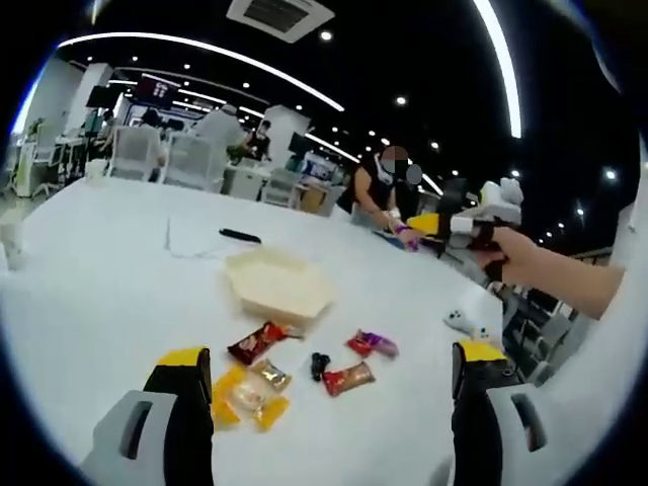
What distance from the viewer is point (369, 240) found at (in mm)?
1201

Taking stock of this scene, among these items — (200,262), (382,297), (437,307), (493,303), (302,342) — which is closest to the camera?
(302,342)

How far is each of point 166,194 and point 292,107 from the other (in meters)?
5.452

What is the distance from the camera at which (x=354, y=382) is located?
24.2 cm

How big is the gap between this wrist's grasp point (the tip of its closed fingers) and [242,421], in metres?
0.144

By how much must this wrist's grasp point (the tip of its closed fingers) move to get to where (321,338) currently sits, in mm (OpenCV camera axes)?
(-7, 92, 195)

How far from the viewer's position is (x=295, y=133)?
3412 mm

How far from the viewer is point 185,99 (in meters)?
3.623

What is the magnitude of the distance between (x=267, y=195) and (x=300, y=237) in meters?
2.338

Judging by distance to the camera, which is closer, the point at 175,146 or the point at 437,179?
the point at 175,146

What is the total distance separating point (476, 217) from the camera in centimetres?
25.1

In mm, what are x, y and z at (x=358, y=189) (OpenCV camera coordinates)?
(231, -436, 1551)

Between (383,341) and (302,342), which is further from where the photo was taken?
(383,341)

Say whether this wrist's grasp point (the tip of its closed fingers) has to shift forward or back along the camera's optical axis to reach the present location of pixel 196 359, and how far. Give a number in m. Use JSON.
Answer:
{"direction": "back", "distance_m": 0.046}

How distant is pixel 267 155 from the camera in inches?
150.63

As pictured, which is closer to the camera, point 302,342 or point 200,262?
point 302,342

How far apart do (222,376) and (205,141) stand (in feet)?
5.477

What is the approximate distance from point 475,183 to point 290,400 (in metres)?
5.538

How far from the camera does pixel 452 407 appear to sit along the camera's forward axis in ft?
0.767

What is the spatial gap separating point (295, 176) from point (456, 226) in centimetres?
300.3

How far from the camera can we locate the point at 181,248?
376 millimetres

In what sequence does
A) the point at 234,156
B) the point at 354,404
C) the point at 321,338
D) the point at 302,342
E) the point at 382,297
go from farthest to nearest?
the point at 234,156
the point at 382,297
the point at 321,338
the point at 302,342
the point at 354,404

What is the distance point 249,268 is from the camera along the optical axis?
1.348 ft

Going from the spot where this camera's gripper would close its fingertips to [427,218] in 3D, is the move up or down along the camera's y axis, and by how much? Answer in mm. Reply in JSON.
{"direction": "up", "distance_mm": 93}

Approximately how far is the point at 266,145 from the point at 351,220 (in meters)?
3.137

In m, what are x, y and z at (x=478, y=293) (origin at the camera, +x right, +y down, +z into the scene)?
(0.973, 0.288, 1.121)

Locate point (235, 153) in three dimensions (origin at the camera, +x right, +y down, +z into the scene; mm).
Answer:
(-1338, -1377, 2697)
